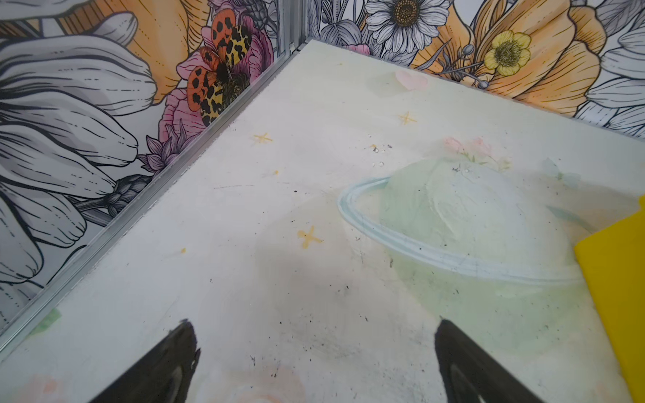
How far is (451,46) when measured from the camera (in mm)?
406

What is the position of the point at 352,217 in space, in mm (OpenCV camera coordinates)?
(30, 14, 249)

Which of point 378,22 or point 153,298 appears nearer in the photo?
point 153,298

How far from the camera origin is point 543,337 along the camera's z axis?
0.665ft

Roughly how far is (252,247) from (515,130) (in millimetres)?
380

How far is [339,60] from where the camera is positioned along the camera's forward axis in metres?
0.41

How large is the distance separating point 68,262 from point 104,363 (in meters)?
0.14

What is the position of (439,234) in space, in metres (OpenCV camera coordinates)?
(0.117, 0.030, 0.247)

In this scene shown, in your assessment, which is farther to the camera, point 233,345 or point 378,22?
point 378,22

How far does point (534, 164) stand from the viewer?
311 millimetres

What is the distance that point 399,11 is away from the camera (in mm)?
402

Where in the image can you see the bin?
[633,289]

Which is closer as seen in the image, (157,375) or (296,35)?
(157,375)

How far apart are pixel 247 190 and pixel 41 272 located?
20.1 centimetres

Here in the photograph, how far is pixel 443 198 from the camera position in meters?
0.27

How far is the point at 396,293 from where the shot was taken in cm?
21.2

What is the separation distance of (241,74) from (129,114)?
20.0cm

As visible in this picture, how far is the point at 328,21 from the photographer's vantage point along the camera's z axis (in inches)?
18.02
